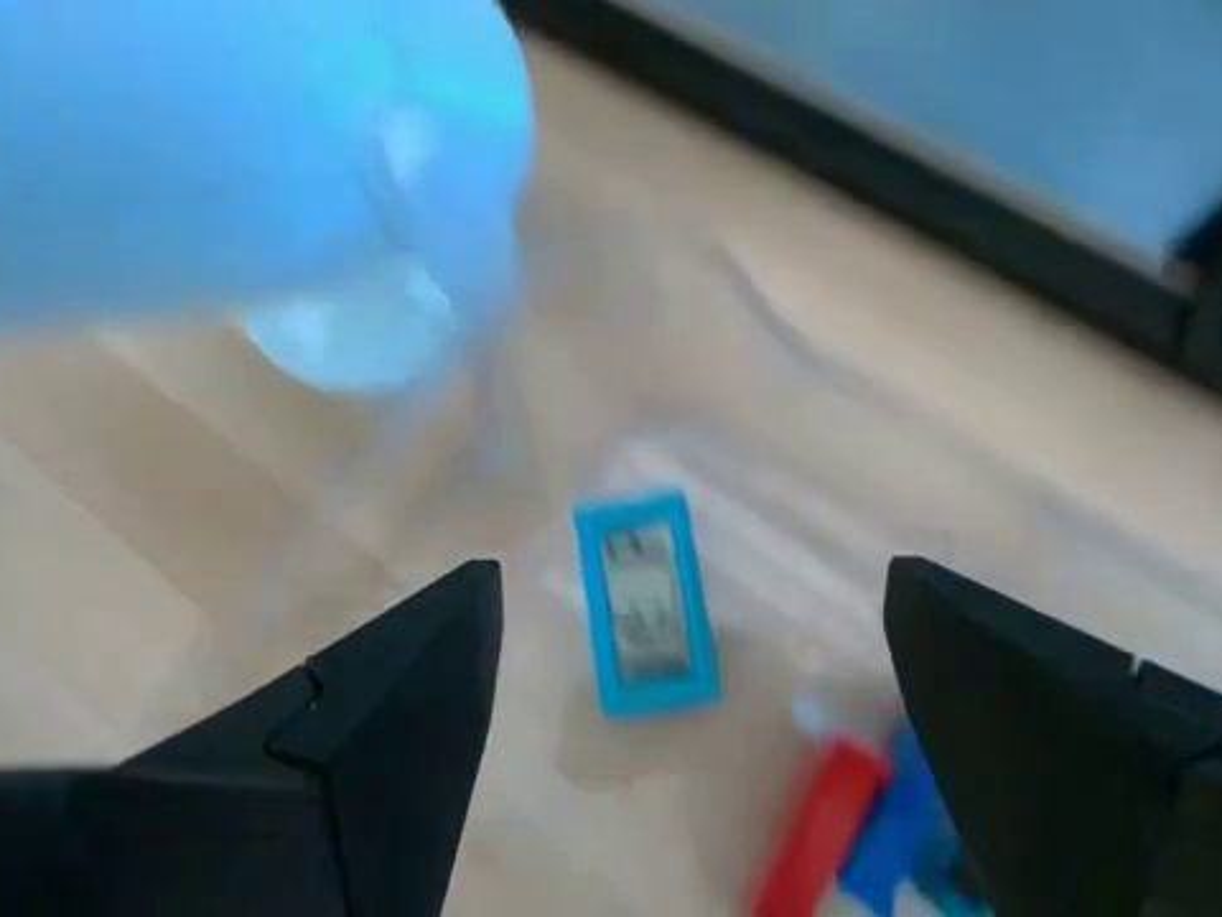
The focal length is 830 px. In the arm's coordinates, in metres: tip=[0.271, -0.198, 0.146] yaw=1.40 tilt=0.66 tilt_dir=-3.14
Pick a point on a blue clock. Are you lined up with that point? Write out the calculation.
Blue clock: pixel (647, 604)
Going straight down, the gripper lands at: (725, 655)
Error right in the picture ≈ -0.023 m
Error up in the picture ≈ 0.013 m
Picture right, in the arm's axes = (cos(yaw), sin(yaw)) = (cos(1.40), sin(1.40)) = (0.170, 0.985)
Picture up, in the arm's axes = (-sin(yaw), cos(yaw)) = (-0.985, 0.170)
Move = error right × picture right + error up × picture up = -0.023 × (0.170, 0.985) + 0.013 × (-0.985, 0.170) = (-0.017, -0.020) m
New position = tip + move = (0.271, -0.198) + (-0.017, -0.020) = (0.254, -0.218) m
Distance to move = √((-0.017)² + (-0.020)²) = 0.026 m
Lined up (within 0.02 m)? 0.026 ≥ 0.02, so no
